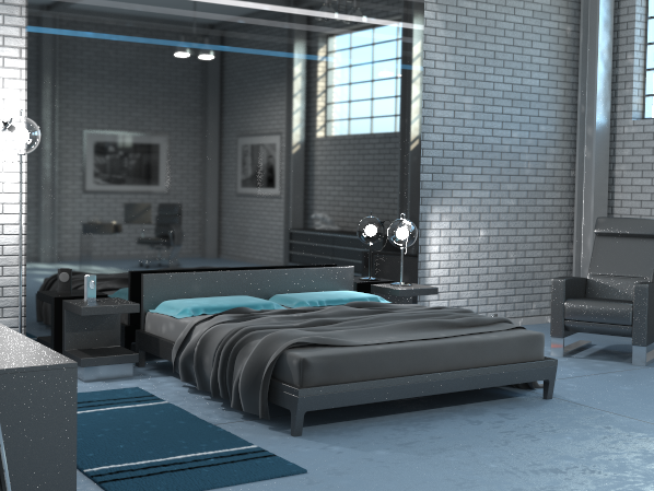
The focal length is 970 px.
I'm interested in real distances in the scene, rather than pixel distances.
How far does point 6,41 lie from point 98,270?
1705 millimetres

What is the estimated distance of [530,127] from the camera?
931 cm

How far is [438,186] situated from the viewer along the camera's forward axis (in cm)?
874

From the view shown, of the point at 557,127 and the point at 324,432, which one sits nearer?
the point at 324,432

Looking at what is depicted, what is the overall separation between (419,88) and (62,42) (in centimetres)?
312

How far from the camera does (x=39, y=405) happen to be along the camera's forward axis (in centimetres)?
343

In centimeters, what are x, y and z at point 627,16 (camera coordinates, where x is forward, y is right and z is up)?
(937, 291, 222)

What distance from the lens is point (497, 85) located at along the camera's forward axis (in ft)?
29.7

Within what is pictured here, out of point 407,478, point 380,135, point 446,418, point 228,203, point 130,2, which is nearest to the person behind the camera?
point 407,478

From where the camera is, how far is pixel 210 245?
738cm

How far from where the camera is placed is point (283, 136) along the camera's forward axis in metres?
7.66

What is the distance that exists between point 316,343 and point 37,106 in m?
2.66

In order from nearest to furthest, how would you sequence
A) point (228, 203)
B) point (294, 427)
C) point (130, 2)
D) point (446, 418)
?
point (294, 427) < point (446, 418) < point (130, 2) < point (228, 203)

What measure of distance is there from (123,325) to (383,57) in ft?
10.2

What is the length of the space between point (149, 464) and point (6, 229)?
2788 millimetres

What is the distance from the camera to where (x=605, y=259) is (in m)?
8.10

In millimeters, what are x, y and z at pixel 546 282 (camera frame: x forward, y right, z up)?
(9558, 2158, -365)

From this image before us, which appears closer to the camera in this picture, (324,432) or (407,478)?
(407,478)

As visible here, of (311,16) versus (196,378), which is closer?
(196,378)

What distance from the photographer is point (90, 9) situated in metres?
6.75

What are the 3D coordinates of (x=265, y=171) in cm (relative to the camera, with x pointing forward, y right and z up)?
(759, -48, 58)

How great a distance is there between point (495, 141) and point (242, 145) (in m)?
2.77

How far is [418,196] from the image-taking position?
844 centimetres
